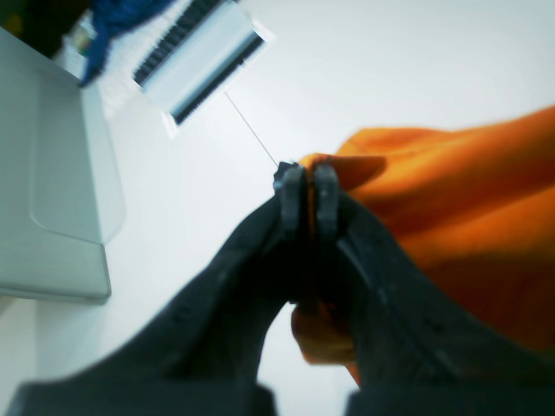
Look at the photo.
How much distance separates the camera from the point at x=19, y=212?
Approx. 502 millimetres

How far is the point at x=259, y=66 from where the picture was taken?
Approx. 517 millimetres

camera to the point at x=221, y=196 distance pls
Approx. 443 millimetres

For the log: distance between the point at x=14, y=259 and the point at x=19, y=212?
Approx. 91 millimetres

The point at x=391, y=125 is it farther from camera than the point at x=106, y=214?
No

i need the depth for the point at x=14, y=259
Approx. 444 millimetres

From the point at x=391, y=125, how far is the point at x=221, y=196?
Approx. 241 millimetres

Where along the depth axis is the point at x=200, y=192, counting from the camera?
Approx. 472 millimetres

